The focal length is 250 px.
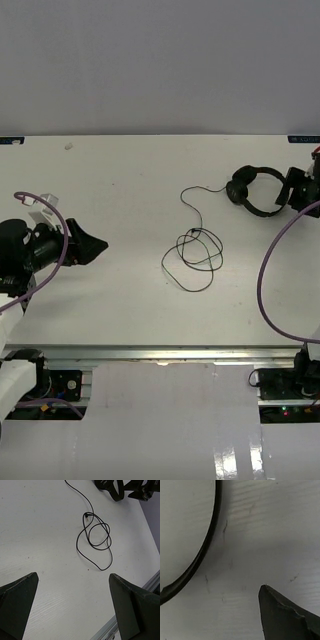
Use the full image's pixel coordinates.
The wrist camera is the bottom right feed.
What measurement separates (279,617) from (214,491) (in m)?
0.104

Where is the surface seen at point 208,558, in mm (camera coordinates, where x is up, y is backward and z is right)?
(1, -185, -24)

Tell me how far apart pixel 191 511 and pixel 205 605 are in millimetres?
74

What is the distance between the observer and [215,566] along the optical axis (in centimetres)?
18.6

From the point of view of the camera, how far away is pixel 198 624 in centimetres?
19.8

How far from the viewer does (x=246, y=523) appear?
0.176m

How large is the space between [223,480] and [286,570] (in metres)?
0.077

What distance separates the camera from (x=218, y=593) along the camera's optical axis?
0.623 ft

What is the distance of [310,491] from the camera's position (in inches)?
6.52

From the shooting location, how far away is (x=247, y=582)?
0.185 meters

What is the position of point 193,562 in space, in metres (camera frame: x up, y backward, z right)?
(-0.002, -0.184, -0.035)

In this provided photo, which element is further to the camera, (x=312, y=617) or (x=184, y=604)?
(x=184, y=604)

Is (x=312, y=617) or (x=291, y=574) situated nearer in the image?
(x=312, y=617)

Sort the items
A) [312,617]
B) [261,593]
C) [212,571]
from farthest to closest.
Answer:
[212,571]
[261,593]
[312,617]

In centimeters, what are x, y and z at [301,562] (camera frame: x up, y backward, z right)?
(-0.2, -17.6, 4.2)

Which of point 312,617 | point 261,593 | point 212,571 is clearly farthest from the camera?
point 212,571

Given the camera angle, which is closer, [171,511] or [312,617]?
[312,617]

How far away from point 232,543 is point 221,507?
0.026m

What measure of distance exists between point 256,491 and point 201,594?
0.286ft

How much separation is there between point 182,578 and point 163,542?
3.1 centimetres

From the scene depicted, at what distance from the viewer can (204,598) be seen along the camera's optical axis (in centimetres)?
19.3

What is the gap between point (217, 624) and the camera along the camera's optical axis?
0.196 meters

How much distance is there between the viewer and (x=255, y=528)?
176 millimetres
